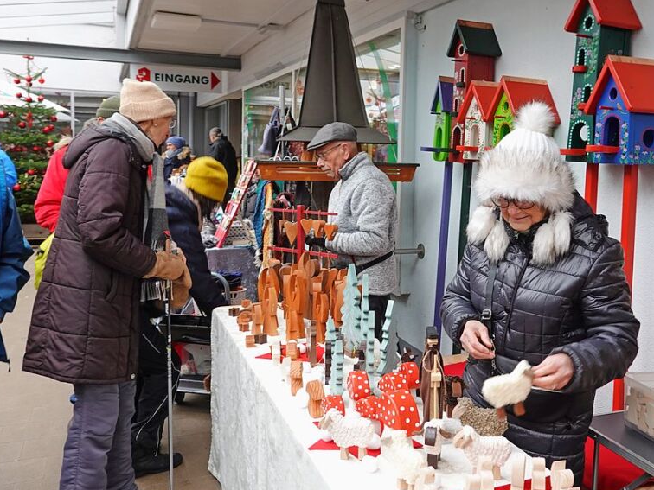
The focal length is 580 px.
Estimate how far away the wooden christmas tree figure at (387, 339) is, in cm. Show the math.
Endpoints: (391, 295), (385, 373)
Physical size ≈ 26.8 cm
Apparent size = √((391 - 385)² + (373 - 295)²) = 78 px
Depth = focal length · physical size / apparent size = 580 · 26.8 / 78 = 199.3 cm
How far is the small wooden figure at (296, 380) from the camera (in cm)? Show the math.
Endpoints: (294, 359), (294, 396)
Physical size ≈ 11.8 cm
Apparent size = 396 - 359 = 37 px
Depth = focal length · physical size / apparent size = 580 · 11.8 / 37 = 185.0 cm
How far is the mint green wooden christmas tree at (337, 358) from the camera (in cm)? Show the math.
Endpoints: (336, 330), (336, 394)
Physical size ≈ 20.3 cm
Apparent size = 394 - 330 = 64 px
Depth = focal length · physical size / apparent size = 580 · 20.3 / 64 = 184.0 cm
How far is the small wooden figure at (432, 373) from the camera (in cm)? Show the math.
Endpoints: (430, 326), (430, 420)
Physical size ≈ 26.1 cm
Apparent size = 420 - 326 = 94 px
Depth = focal length · physical size / apparent size = 580 · 26.1 / 94 = 161.0 cm
